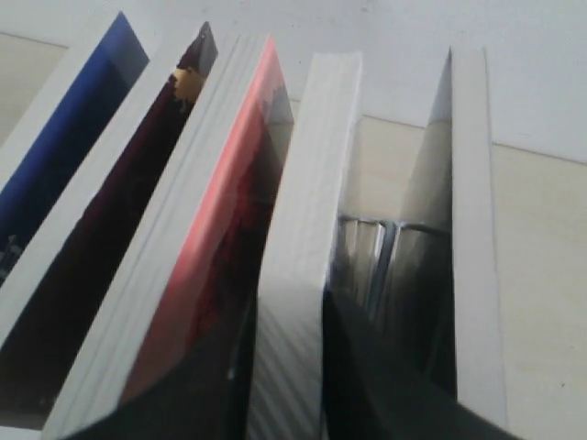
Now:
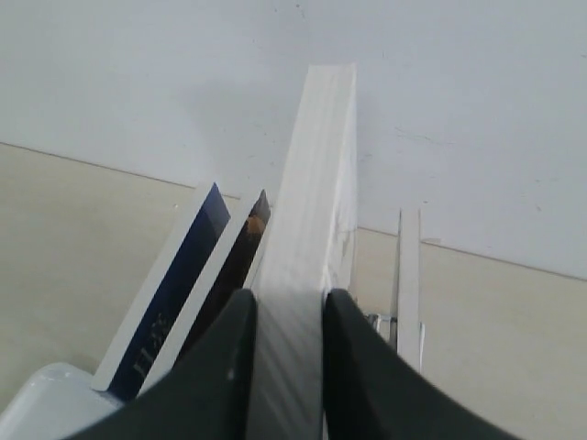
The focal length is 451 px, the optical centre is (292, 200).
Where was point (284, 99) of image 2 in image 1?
out of view
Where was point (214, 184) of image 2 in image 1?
[120, 15]
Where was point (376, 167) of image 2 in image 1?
[387, 16]
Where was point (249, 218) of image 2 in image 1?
[177, 71]
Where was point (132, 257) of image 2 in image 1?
hidden
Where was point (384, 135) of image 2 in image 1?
out of view
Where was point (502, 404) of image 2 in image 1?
[538, 336]
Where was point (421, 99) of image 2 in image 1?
out of view
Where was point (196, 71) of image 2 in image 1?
out of view
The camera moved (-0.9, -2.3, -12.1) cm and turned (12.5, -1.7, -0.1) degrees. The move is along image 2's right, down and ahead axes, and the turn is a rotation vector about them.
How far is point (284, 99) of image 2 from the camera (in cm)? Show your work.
Match in image 1: out of view, so can't triangulate
Estimated depth ~ 43.6 cm
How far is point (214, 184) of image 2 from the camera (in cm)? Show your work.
Match in image 1: (120, 15)
Lens distortion: small
Corrected for the turn = (120, 15) rotated by (-12.5, 1.7, 0.1) degrees = (145, 123)
Shift in x = 145 - 214 = -69 px
Pixels from centre = 145 - 292 = -147 px
Depth = (focal length * move right - pixels from centre * move ahead) / shift = (451 * (-0.9) - (-147) * (-12.1)) / (-69) = (-405.9 - 1778.7) / (-69) = -2184.6 / (-69) = 31.7 cm
